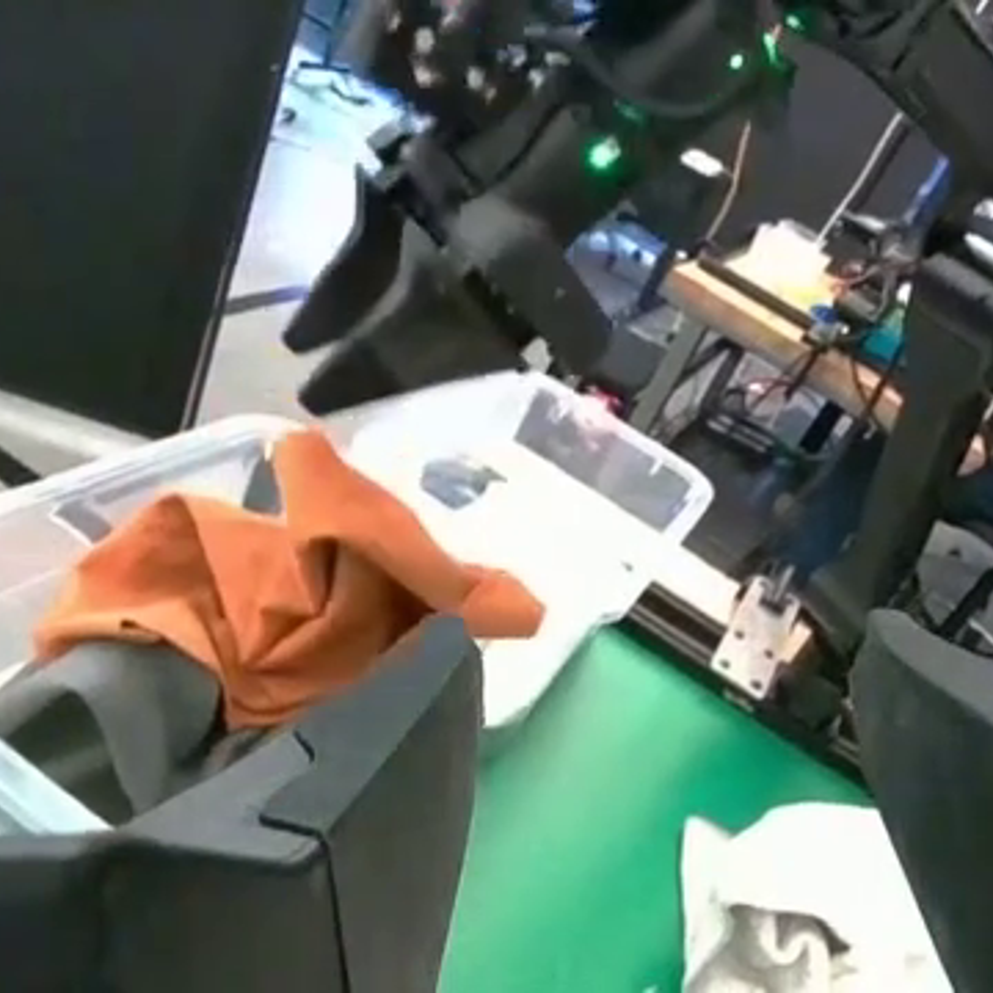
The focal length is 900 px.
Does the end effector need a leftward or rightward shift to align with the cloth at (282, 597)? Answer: Left.
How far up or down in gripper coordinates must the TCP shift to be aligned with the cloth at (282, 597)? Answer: 4.4 inches down.
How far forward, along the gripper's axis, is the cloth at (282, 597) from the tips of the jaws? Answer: 9.7 inches.
